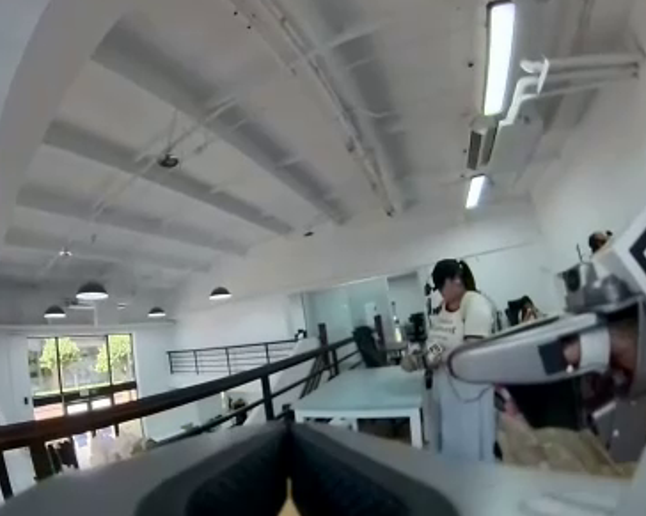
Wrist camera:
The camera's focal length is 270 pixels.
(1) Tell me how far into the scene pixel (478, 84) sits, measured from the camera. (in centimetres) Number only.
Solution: 262.9
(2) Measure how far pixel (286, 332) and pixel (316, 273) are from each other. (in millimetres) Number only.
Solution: 1578
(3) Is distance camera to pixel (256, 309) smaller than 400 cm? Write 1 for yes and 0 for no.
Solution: 0
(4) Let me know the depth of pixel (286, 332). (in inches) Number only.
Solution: 242.7
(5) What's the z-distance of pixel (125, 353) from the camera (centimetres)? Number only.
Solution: 557.6
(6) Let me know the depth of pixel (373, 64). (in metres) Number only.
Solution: 2.394
